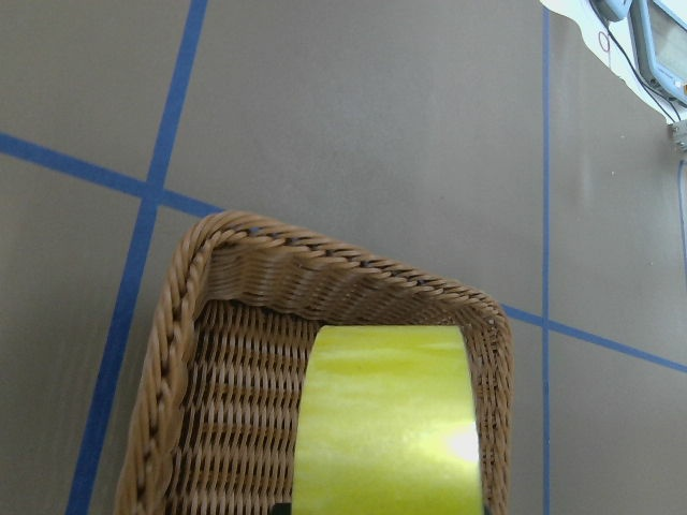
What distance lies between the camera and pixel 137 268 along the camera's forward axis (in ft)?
0.898

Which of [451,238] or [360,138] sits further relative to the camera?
[451,238]

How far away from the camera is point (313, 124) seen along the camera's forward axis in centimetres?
36.6

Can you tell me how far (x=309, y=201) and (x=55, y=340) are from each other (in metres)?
0.180

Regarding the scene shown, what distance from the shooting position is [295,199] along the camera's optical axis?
34.7 centimetres

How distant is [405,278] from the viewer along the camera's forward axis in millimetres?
300

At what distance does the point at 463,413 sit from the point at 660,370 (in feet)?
2.127

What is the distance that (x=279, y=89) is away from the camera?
0.353 metres

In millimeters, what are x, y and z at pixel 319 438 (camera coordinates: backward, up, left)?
(-140, -50, 7)

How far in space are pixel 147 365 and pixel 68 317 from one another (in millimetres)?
72

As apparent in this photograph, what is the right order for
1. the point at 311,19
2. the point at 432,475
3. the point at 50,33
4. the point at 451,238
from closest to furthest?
the point at 432,475
the point at 50,33
the point at 311,19
the point at 451,238

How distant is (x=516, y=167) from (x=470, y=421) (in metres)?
0.429

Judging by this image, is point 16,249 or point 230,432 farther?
point 230,432

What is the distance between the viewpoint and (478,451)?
145mm

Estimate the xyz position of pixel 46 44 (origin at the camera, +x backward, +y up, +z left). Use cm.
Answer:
(-26.5, 11.5, 15.9)

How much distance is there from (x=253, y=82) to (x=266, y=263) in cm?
14.9

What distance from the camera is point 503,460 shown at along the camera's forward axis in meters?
0.332

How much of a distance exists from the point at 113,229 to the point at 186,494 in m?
0.144

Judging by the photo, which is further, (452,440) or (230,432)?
(230,432)

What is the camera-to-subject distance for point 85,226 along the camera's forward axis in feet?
0.857

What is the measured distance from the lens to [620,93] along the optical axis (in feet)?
2.358

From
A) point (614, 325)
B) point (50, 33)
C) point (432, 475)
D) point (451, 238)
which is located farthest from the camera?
point (614, 325)

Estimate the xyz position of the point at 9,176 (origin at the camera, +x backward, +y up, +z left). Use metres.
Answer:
(-0.244, 0.041, 0.164)
